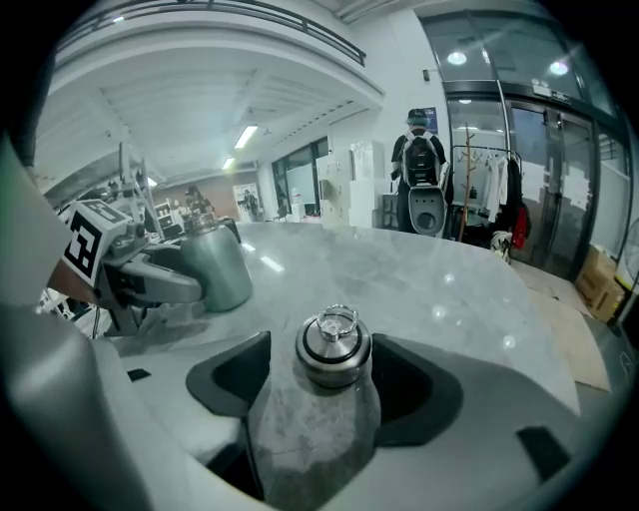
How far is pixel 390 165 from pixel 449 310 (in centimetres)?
291.9

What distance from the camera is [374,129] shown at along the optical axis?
6.883 ft

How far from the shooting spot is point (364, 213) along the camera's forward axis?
2481 millimetres

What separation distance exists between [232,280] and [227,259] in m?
0.03

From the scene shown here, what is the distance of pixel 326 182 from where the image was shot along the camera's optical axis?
2.89 m

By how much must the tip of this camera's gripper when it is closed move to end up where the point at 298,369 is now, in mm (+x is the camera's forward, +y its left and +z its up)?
(1, 10, -36)

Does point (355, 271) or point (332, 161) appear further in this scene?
point (332, 161)

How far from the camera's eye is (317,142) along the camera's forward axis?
3465 mm

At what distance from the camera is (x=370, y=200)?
7.547 feet

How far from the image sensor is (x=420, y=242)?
314 millimetres

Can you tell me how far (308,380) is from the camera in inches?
3.89

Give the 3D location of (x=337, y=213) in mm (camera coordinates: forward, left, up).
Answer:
(3009, -392, 1000)

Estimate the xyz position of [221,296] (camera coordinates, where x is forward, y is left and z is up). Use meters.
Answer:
(0.166, 0.122, -0.044)

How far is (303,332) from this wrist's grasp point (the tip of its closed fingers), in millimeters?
5

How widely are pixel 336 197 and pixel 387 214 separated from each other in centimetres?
105.3

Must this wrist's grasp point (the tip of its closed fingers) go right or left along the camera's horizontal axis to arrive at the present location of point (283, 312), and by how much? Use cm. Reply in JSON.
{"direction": "left", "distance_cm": 3.5}

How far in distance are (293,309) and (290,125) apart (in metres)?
4.33

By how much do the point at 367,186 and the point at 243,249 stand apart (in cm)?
242.6

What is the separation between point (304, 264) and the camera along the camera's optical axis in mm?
272

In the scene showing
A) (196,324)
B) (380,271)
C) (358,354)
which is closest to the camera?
(358,354)

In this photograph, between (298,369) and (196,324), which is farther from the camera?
(196,324)

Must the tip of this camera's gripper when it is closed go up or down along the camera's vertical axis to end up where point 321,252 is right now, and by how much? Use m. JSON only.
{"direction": "up", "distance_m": 0.073}

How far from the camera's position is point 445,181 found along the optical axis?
5.228ft

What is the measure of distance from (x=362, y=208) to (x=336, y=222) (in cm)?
76.1

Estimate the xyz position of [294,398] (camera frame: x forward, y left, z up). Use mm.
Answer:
(87, 18, -100)

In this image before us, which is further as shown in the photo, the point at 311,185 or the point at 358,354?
the point at 311,185

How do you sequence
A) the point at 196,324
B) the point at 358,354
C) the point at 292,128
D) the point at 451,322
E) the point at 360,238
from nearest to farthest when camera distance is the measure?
the point at 358,354 → the point at 451,322 → the point at 196,324 → the point at 360,238 → the point at 292,128
